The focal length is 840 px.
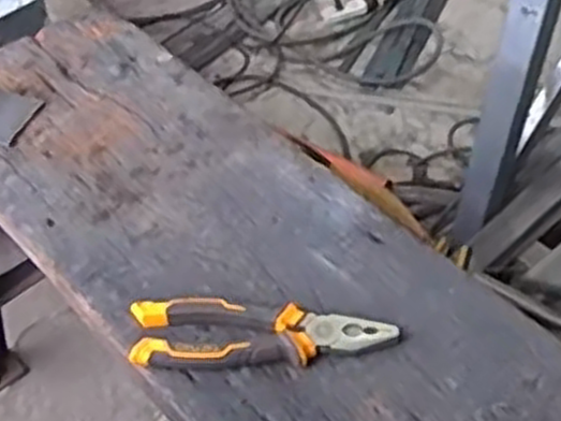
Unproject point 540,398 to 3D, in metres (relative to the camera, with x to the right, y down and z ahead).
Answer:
(0.184, 0.133, 0.608)

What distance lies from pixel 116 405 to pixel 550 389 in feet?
1.962

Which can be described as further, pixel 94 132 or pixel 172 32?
pixel 172 32

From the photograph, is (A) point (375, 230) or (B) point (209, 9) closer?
(A) point (375, 230)

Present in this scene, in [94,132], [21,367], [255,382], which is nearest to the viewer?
[255,382]

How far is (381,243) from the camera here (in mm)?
702

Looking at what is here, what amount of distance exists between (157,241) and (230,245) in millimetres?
63

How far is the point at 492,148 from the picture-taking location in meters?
1.239

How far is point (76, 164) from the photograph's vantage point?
0.765 metres

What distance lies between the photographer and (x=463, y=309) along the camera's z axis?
2.155 feet

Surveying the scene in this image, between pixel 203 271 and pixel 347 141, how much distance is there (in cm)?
112.1

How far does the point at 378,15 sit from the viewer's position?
2.044m

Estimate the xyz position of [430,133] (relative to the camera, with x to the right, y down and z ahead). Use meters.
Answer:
(0.321, -0.165, 1.809)

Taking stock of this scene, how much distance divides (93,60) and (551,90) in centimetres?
80.3

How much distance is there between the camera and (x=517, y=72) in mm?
1136

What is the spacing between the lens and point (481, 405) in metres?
0.602

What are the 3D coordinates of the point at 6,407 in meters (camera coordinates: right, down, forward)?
(-0.340, 0.244, 1.027)

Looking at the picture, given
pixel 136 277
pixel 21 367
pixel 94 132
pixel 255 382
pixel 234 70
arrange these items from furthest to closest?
pixel 234 70 > pixel 21 367 > pixel 94 132 > pixel 136 277 > pixel 255 382

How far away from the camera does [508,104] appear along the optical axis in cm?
117.2

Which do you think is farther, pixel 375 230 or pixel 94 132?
pixel 94 132

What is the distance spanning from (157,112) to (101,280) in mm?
207

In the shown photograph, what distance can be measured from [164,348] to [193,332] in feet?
0.109

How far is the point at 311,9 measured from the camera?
205.5cm
